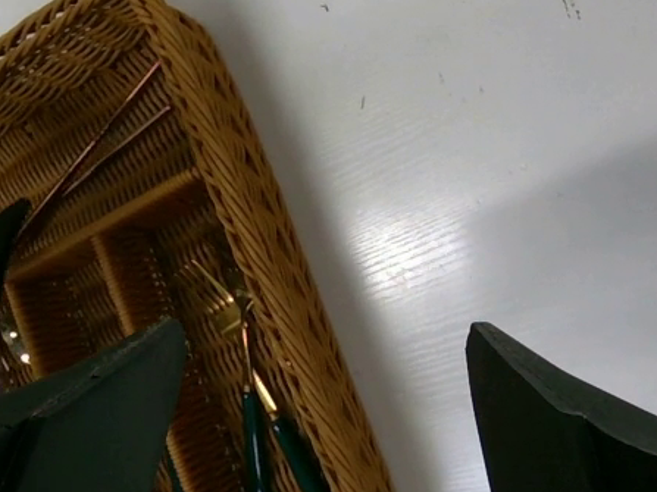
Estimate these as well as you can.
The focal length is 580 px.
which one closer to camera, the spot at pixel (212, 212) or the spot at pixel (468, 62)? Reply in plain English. The spot at pixel (468, 62) is in front.
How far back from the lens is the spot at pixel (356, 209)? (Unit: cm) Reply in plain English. Around 34.0 cm.
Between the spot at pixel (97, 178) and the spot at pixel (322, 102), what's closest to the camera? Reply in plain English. Looks like the spot at pixel (322, 102).
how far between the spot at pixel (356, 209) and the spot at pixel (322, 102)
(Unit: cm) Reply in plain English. Straight line: 6.6 cm.
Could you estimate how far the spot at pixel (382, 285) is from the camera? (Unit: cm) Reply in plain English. The depth is 33.8 cm.
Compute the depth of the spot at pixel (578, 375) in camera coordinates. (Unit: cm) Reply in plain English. 29.9 cm, roughly.
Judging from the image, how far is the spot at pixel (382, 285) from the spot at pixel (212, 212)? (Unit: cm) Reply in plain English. That's roughly 12.1 cm.
